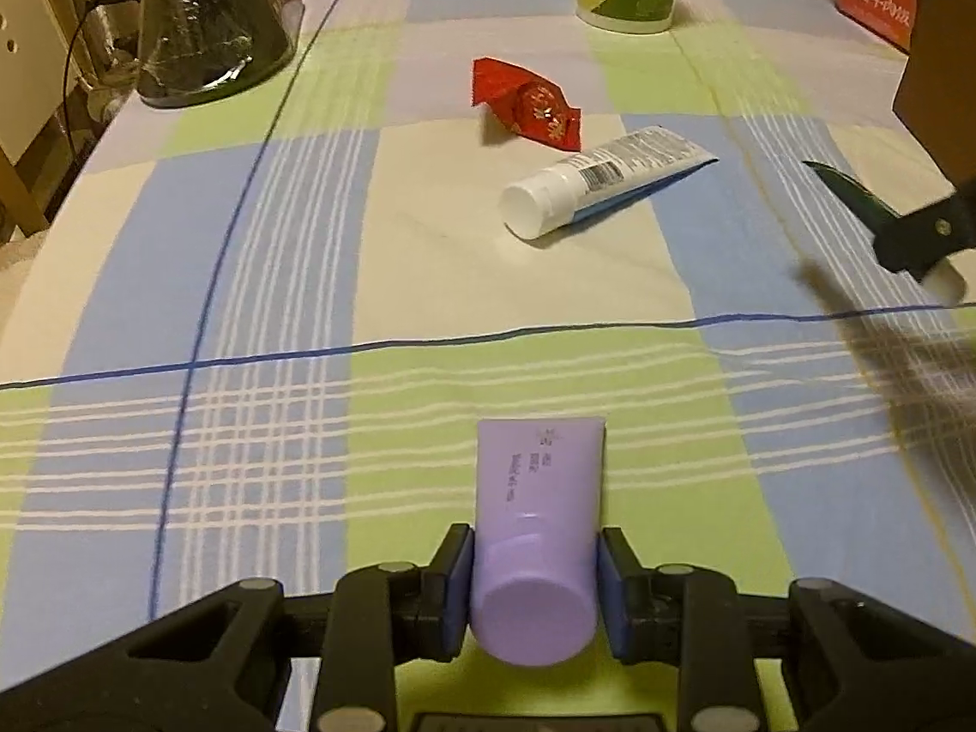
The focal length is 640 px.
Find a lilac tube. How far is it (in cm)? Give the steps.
Pixel: (538, 525)
Endpoints: (475, 538), (596, 543)
Apparent size = sqrt((596 - 475)**2 + (543 - 538)**2) = 121 px
Real size ~ 2.6 cm
Distance = focal length * real size / apparent size = 640 * 2.6 / 121 = 13.8 cm
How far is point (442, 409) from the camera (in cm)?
23.4
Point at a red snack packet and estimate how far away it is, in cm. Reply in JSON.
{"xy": [527, 100], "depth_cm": 32.7}
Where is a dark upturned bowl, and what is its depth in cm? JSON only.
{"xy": [219, 23], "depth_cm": 34.2}
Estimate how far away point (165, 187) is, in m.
0.314
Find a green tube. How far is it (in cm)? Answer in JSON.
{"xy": [849, 190], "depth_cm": 22.2}
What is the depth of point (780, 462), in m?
0.225
